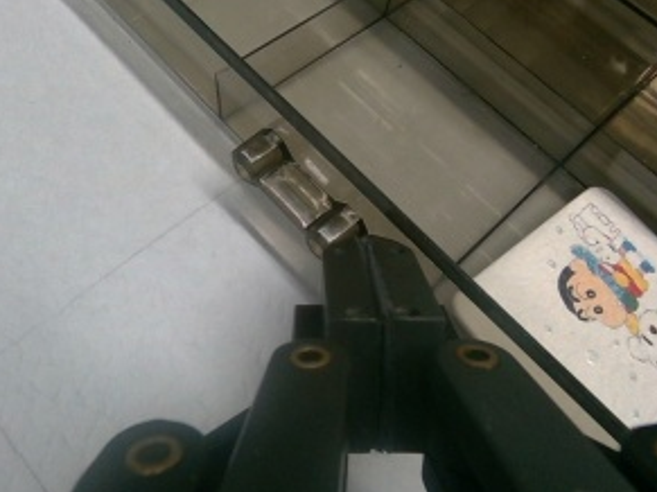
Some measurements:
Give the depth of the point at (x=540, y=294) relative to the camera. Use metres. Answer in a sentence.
Along the camera's viewing axis, the point at (x=540, y=294) is 0.126 metres out.
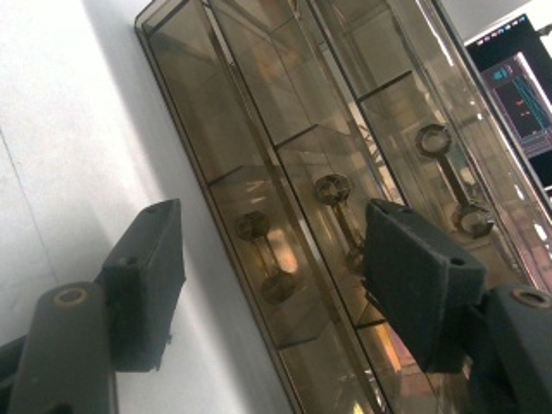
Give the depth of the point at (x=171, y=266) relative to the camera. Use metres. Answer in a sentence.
Along the camera's viewing axis, the point at (x=171, y=266) is 0.084 metres out.
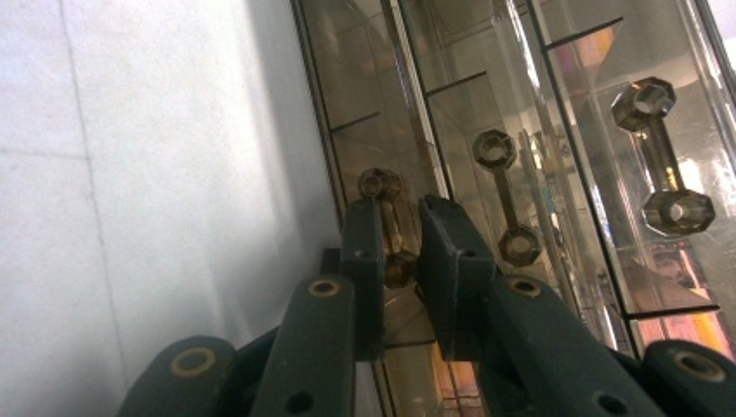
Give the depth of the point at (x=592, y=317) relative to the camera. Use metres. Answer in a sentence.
Along the camera's viewing axis, the point at (x=592, y=317) is 0.093 metres out.
